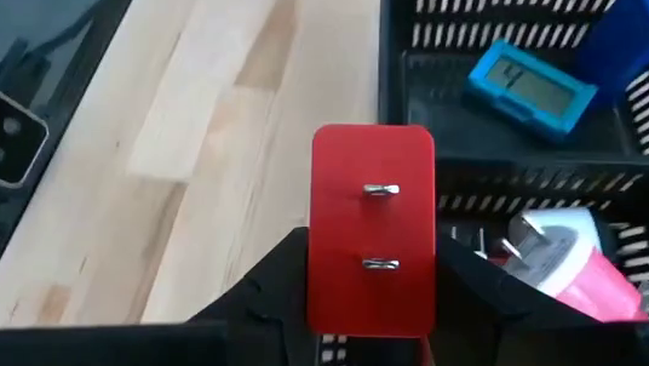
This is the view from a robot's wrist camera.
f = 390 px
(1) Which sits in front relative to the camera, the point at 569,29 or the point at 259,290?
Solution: point at 259,290
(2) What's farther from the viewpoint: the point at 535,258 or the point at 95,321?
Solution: point at 95,321
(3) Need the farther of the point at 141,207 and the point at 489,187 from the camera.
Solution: point at 141,207
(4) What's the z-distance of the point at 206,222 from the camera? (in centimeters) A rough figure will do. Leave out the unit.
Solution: 22
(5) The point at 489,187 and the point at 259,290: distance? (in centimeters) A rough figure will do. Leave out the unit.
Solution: 14
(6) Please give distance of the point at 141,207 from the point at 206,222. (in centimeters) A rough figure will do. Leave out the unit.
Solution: 4
